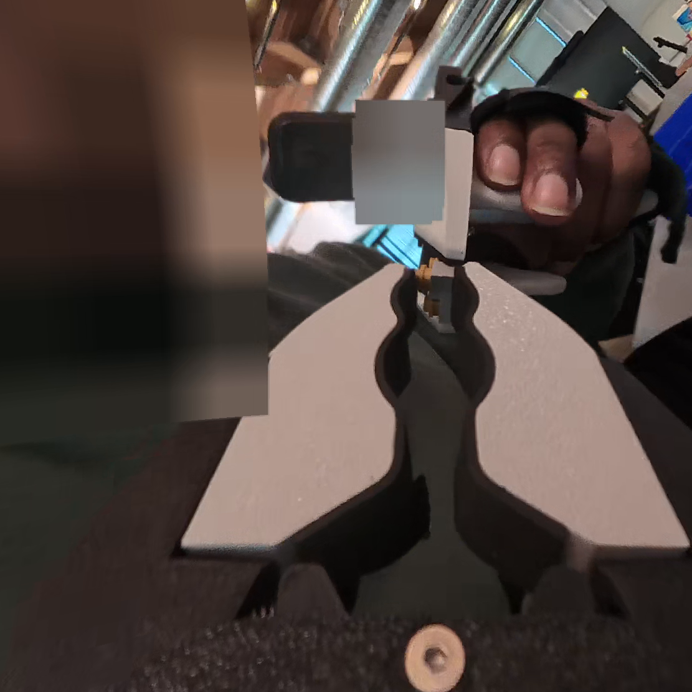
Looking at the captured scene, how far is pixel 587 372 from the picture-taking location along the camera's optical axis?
0.281ft

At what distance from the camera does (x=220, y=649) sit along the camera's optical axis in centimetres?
5.6

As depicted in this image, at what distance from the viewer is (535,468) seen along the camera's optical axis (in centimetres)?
7.1

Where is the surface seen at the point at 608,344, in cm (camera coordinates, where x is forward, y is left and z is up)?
(44.9, -25.6, 0.1)

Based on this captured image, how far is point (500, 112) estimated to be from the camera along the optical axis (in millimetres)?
171

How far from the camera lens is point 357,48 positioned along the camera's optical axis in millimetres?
3799

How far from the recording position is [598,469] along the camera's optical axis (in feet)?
0.23

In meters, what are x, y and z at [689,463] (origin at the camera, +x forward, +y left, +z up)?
(0.068, -0.051, -0.017)

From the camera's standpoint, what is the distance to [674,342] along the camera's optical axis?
291 millimetres

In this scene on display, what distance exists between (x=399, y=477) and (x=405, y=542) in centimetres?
1.4

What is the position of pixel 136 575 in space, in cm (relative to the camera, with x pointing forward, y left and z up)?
(6.8, 2.4, -2.7)

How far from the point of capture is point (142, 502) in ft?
0.25

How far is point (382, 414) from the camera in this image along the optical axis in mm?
84
